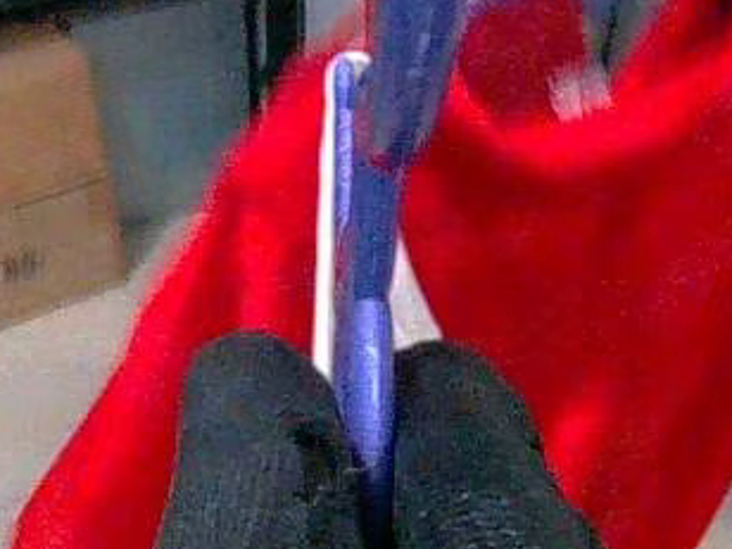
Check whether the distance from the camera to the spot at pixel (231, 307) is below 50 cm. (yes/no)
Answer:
yes
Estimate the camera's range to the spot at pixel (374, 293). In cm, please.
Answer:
Somewhere near 8.6 cm.
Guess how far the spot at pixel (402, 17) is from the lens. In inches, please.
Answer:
2.8 in from the camera.
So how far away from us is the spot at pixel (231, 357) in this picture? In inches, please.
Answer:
Looks like 3.6 in.
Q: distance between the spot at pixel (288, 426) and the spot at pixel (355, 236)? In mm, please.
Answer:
Roughly 18 mm.
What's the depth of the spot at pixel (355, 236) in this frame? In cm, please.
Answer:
8.3 cm, roughly.
